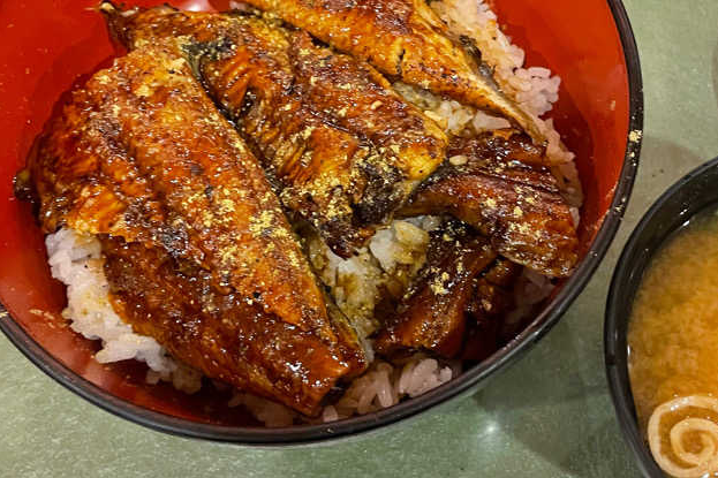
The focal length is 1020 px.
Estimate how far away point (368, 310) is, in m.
0.261
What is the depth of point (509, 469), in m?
0.268
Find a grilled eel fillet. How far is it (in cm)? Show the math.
Pixel: (188, 230)
Edge pixels: (77, 86), (320, 400)
Span in pixels = √((320 − 77)² + (400 − 86)²) = 397 px
Real span ≈ 9.7 cm
Depth = focal length × real span ÷ span in pixels = 1020 × 9.7 ÷ 397 = 24.9 cm
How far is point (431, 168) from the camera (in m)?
0.252
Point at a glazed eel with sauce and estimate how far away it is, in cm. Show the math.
Pixel: (293, 168)
Edge pixels: (37, 138), (567, 207)
Span in pixels = √((567 − 37)² + (207 − 138)²) = 534 px
Real span ≈ 13.4 cm
Depth = focal length × real span ÷ span in pixels = 1020 × 13.4 ÷ 534 = 25.6 cm
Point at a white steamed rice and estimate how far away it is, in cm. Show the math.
Pixel: (371, 260)
Edge pixels: (105, 363), (559, 86)
Span in pixels = √((559 − 105)² + (363 − 86)²) = 532 px
Real span ≈ 13.8 cm
Depth = focal length × real span ÷ span in pixels = 1020 × 13.8 ÷ 532 = 26.5 cm
